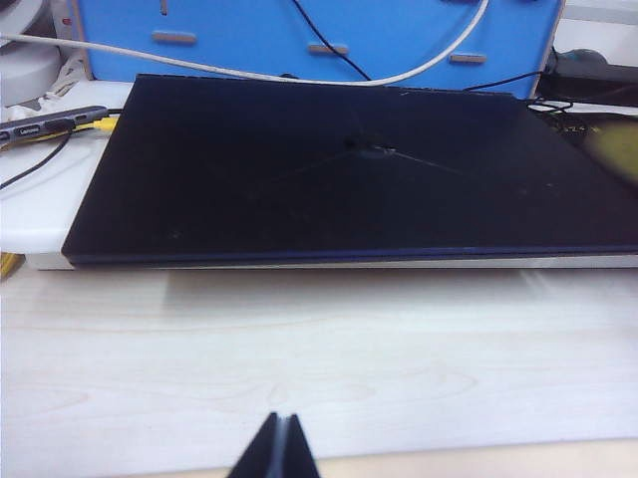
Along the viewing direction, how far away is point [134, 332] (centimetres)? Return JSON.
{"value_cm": 26}
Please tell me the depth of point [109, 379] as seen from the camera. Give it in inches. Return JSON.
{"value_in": 9}
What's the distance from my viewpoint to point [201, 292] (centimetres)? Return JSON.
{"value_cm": 29}
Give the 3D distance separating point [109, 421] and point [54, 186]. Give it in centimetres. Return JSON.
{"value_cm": 17}
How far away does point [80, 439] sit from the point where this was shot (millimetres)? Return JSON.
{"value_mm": 207}
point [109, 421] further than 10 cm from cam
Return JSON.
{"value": true}
